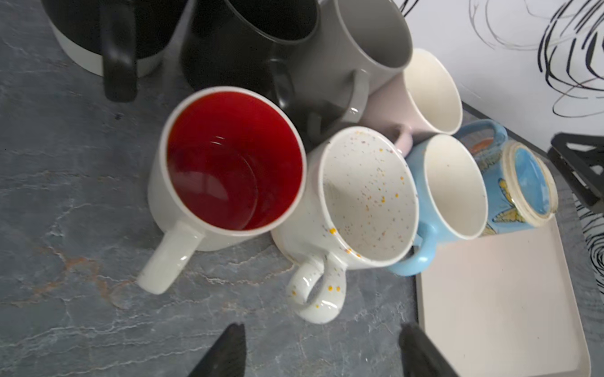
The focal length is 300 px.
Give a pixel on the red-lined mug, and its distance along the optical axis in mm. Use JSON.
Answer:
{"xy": [232, 165], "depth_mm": 247}

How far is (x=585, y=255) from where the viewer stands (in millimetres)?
586

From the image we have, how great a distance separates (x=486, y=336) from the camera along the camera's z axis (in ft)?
1.194

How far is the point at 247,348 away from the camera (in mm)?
231

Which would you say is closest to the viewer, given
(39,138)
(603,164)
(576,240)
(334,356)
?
(39,138)

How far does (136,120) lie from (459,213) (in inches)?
10.82

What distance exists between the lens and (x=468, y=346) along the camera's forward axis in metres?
0.344

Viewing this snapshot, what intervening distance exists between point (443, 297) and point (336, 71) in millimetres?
270

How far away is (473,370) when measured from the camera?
0.338 m

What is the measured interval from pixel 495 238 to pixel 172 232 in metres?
0.442

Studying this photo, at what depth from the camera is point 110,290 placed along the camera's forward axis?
20.0 cm

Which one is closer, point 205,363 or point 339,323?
point 205,363

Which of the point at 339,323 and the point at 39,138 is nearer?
the point at 39,138

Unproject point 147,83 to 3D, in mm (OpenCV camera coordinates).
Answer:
(-119, -77, 239)

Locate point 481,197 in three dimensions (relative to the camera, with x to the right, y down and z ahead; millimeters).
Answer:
(159, 7, 255)

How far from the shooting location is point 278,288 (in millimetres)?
253

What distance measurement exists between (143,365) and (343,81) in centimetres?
21.8

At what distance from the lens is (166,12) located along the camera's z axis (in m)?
0.169
